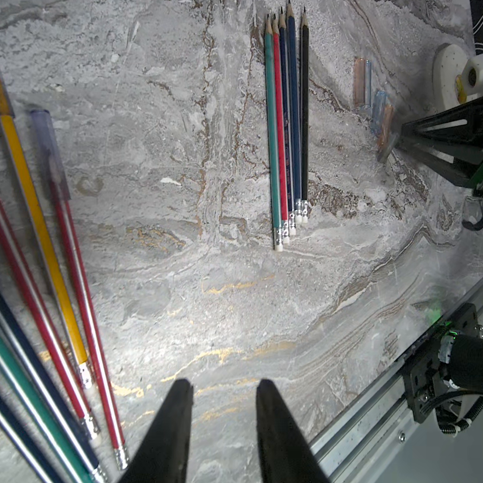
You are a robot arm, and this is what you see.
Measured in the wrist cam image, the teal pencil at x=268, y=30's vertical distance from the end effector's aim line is 0.12 meters up.
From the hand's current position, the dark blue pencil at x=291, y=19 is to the right.
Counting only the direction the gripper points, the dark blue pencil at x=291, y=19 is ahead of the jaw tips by 0.25 meters.
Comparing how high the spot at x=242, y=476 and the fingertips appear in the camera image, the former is lower.
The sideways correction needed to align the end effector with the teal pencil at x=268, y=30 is 0.04 meters to the right.
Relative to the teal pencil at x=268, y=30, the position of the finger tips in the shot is lower.
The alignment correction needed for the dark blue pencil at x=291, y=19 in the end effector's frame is 0.06 meters to the right and 0.13 meters up.
